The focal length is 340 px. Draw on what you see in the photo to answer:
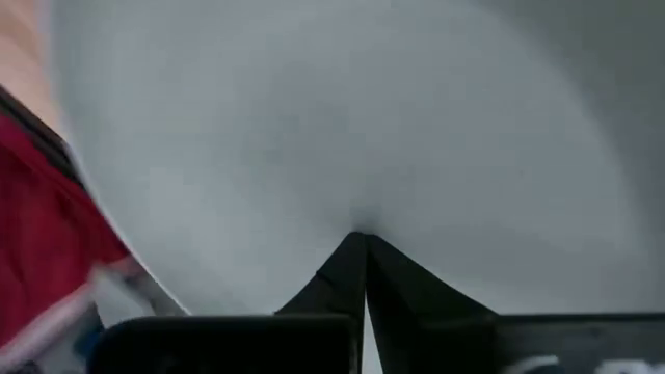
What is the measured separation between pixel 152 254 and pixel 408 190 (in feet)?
0.334

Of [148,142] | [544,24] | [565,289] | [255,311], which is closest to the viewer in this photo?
[544,24]

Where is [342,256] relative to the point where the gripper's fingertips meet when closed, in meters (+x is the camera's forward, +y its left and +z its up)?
(-0.025, 0.010, 0.001)

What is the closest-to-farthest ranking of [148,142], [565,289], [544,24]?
[544,24], [565,289], [148,142]

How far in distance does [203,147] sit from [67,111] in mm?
45

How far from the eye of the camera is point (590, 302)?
0.092m

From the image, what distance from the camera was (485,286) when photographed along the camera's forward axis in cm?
10.5

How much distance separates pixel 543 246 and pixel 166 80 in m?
0.119

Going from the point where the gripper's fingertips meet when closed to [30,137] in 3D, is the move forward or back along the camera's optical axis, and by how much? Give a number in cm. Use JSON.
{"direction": "forward", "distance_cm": 3.2}

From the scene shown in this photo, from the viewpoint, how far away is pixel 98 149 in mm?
116

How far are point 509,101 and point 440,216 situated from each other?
3.8cm

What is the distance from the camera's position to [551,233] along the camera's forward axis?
3.50 inches

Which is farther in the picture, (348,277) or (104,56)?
(104,56)

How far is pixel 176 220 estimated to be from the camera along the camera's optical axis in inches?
4.99

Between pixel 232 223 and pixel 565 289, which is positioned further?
pixel 232 223

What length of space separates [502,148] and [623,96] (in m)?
0.025

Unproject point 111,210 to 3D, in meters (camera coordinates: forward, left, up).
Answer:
(0.125, 0.085, -0.009)

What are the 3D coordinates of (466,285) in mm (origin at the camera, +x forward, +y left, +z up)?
(108, -40, -31)

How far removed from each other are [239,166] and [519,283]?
0.096 metres

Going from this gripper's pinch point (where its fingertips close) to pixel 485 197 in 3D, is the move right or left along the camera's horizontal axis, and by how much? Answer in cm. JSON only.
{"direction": "right", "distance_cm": 2.9}

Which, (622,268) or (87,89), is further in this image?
(87,89)

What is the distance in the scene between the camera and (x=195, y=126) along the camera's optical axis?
111 millimetres

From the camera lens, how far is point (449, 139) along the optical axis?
0.088 m

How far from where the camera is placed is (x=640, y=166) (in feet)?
0.236

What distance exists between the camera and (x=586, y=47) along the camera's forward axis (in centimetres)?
6.5

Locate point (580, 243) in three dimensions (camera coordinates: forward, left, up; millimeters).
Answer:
(87, -62, -15)

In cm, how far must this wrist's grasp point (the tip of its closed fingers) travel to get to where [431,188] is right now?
2.7
